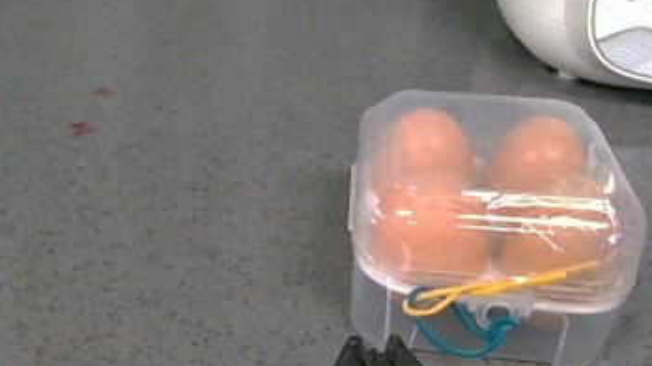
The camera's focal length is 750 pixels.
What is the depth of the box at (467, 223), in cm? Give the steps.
Physical size ≈ 9.6 cm
Opposite edges: (352, 207), (641, 248)
Apparent size = √((641 - 352)² + (248 - 207)²) = 292 px
Distance = focal length · physical size / apparent size = 750 · 9.6 / 292 = 24.7 cm
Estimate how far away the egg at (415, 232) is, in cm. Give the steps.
Physical size ≈ 3.9 cm
Opposite edges: (371, 231), (490, 235)
Apparent size = √((490 - 371)² + (235 - 231)²) = 119 px
Distance = focal length · physical size / apparent size = 750 · 3.9 / 119 = 24.6 cm
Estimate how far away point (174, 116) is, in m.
0.425
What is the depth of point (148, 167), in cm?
37.2
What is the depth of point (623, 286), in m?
0.249
